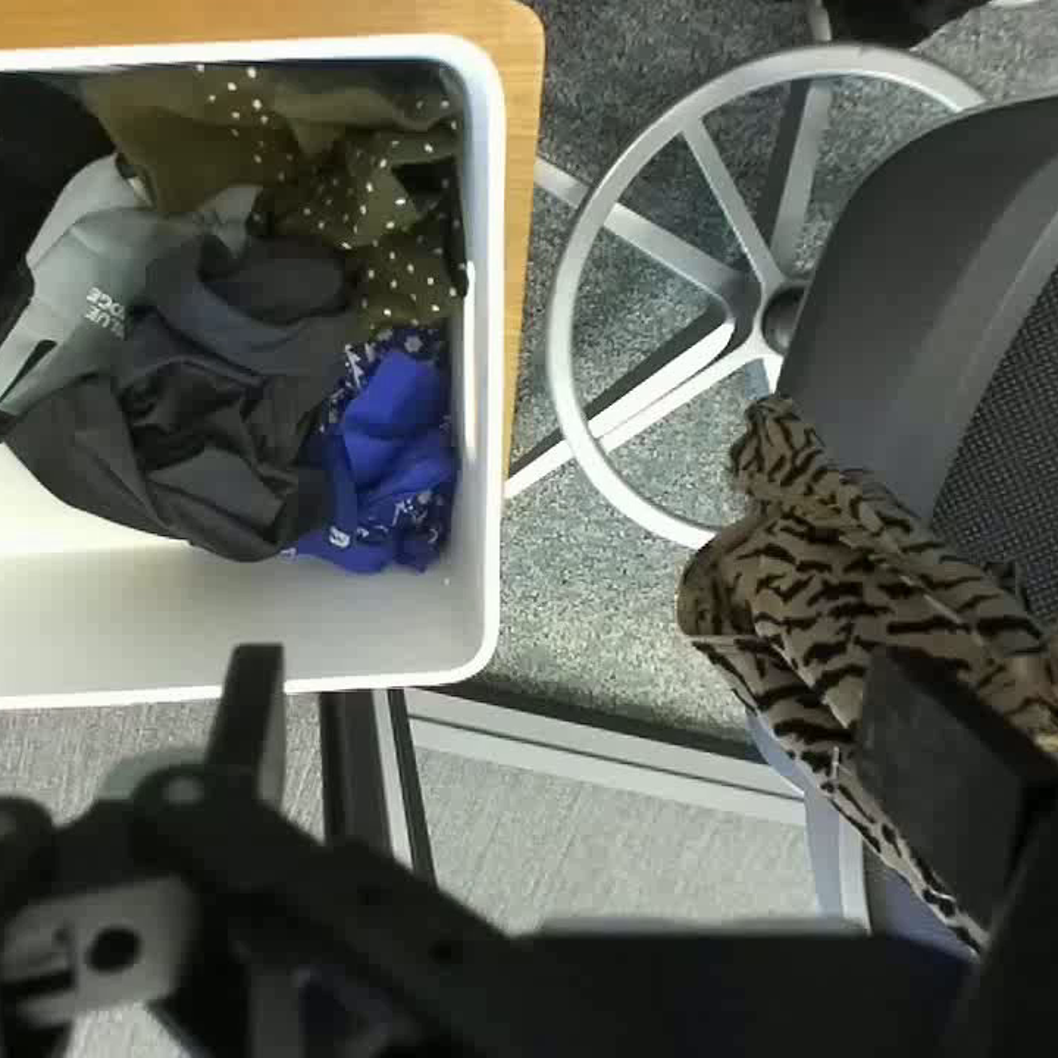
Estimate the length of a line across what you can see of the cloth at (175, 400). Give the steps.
True size ≈ 14.8 cm
Edge pixels: (159, 534), (195, 242)
Size in pixels = √((195 - 159)² + (534 - 242)²) = 294 px
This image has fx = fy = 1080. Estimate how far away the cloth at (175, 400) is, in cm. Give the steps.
Depth = focal length · true size / size in pixels = 1080 · 14.8 / 294 = 54.4 cm
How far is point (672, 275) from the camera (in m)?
1.313
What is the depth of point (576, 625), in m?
1.530
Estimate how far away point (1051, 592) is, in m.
0.396
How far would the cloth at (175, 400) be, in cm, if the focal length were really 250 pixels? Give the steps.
Depth = focal length · true size / size in pixels = 250 · 14.8 / 294 = 12.6 cm
